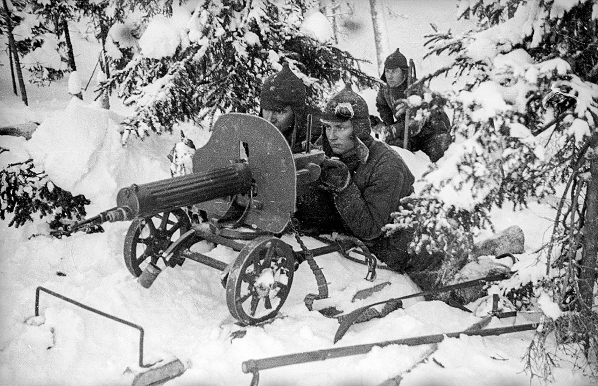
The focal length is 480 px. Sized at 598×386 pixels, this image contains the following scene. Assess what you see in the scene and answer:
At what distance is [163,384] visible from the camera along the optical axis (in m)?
2.85

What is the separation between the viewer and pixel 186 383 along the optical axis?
113 inches

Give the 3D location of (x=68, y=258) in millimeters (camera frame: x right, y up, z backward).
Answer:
(-1915, -544, -3949)

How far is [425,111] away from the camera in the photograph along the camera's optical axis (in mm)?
2699

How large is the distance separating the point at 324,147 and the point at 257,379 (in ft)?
8.45

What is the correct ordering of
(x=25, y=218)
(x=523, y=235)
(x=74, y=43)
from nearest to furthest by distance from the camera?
(x=25, y=218) < (x=523, y=235) < (x=74, y=43)

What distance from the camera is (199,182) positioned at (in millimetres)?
3312

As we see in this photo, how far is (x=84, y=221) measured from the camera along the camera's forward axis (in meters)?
2.87

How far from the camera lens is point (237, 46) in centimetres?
547

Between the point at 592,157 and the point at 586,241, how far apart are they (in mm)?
495

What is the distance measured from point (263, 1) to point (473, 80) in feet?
12.3

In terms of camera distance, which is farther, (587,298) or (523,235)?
(523,235)

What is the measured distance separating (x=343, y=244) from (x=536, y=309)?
1.59 metres

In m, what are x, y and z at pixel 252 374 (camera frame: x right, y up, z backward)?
(-0.28, -1.09, -2.85)

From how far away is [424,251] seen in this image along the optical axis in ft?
14.5

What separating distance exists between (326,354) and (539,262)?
4.69 ft

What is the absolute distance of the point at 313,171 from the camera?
12.2 feet

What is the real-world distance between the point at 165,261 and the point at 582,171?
116 inches

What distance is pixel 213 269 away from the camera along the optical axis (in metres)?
4.28

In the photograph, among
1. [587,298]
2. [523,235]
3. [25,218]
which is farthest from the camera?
[523,235]

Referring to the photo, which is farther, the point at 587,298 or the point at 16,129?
the point at 16,129

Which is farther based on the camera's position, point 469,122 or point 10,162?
point 10,162

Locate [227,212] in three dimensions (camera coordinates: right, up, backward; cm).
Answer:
(-55, -15, -371)
